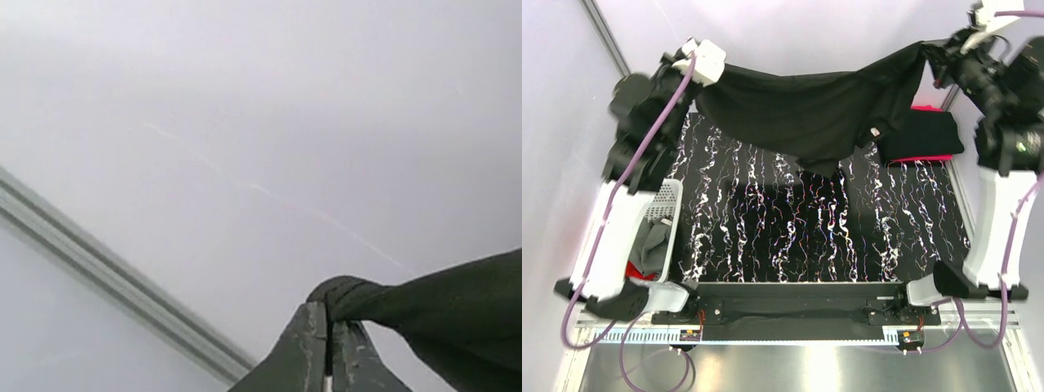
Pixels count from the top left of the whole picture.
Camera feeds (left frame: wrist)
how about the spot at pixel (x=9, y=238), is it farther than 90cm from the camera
no
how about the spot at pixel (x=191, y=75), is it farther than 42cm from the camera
yes
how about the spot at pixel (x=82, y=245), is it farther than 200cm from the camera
no
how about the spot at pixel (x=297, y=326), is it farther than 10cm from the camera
yes
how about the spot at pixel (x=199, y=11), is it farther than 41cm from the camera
yes
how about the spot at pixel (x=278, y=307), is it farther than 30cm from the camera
yes
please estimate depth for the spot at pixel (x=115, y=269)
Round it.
67cm
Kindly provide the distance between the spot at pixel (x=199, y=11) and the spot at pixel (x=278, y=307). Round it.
31cm
